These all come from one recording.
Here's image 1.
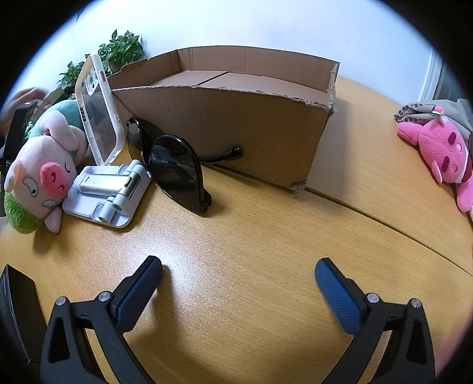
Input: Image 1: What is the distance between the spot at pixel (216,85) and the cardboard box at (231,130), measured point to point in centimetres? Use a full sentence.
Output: The direct distance between the spot at pixel (216,85) and the cardboard box at (231,130) works out to 26.9 cm.
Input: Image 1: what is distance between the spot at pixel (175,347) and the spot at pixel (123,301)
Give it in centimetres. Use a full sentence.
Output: Between the spot at pixel (175,347) and the spot at pixel (123,301), the distance is 4.8 cm.
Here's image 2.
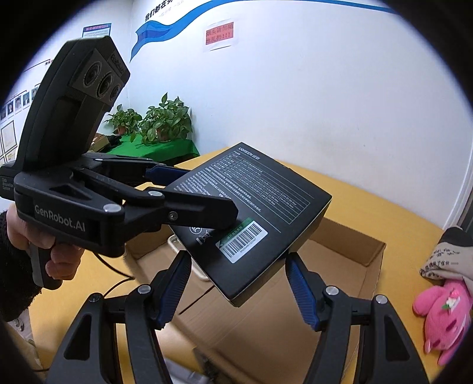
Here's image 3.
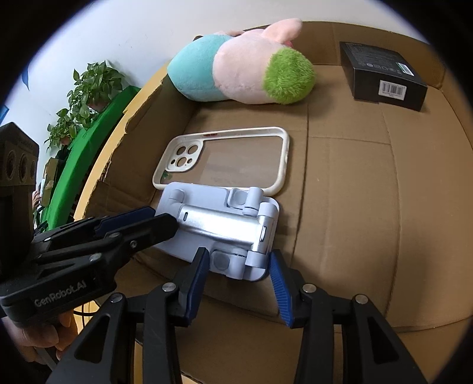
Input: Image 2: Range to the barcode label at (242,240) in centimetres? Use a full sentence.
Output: The barcode label at (242,240) is at a depth of 10.5 cm.
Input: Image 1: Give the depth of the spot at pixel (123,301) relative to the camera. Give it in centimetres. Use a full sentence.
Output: The spot at pixel (123,301) has a depth from the camera of 6.1 cm.
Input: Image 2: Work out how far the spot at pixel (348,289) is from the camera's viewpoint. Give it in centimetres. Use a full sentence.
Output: The spot at pixel (348,289) lies at roughly 29.4 cm from the camera.
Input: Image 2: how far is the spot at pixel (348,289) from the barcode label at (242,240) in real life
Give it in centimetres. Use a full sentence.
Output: In the real scene, the barcode label at (242,240) and the spot at pixel (348,289) are separated by 33.2 cm, point to point.
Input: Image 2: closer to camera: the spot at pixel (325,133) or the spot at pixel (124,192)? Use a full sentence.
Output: In the comparison between the spot at pixel (325,133) and the spot at pixel (124,192), the closer to the camera is the spot at pixel (124,192).
